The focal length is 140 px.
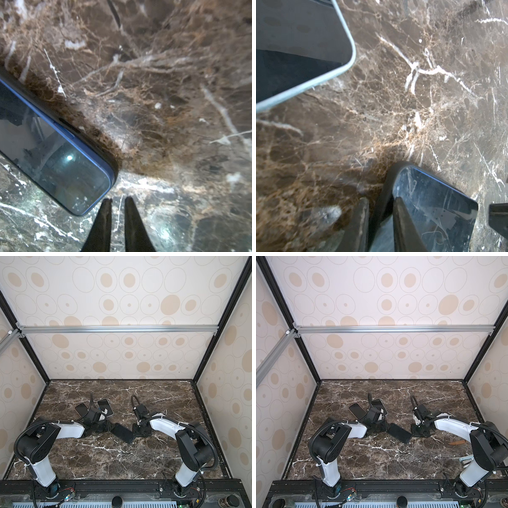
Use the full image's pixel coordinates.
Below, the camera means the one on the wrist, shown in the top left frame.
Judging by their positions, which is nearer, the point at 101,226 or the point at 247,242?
the point at 101,226

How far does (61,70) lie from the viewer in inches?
3.97

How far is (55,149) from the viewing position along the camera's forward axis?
0.368ft

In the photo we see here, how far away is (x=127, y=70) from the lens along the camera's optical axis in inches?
3.62

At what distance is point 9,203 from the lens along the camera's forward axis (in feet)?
0.539

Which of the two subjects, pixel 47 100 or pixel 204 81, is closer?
pixel 204 81

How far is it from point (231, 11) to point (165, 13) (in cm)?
3.2

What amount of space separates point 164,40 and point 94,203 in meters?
0.124

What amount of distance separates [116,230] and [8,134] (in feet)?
0.430

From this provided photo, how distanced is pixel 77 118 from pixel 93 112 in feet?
0.048

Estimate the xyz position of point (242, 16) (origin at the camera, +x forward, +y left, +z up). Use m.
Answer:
(0.074, -0.058, 0.052)

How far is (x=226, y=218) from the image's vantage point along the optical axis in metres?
0.109

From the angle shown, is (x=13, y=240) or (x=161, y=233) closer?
(x=161, y=233)

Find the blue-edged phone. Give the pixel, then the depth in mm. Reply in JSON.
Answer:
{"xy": [38, 139], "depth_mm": 114}

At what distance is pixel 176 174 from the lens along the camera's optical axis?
0.107 meters

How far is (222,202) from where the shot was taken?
0.106 metres

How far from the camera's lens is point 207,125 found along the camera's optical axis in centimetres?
9.2

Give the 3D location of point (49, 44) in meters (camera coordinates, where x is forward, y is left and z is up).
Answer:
(0.097, 0.054, 0.054)
